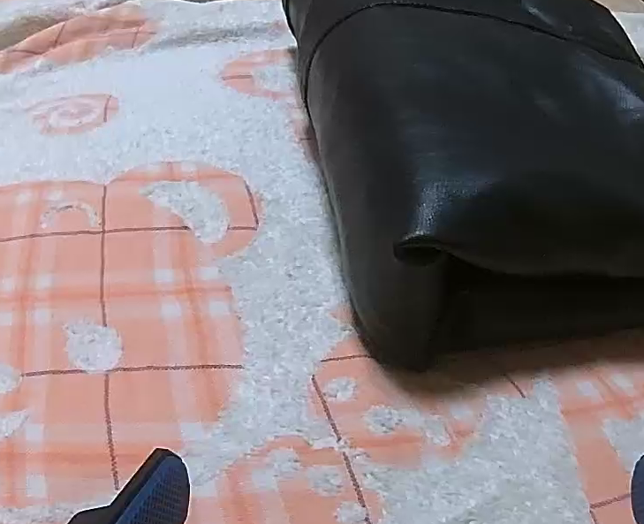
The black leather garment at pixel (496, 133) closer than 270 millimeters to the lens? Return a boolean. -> True
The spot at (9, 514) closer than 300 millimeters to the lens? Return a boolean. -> True
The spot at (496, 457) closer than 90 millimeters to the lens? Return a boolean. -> False
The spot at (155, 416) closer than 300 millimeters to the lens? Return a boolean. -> True
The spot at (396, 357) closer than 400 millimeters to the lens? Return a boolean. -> True
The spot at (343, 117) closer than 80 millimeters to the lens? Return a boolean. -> False
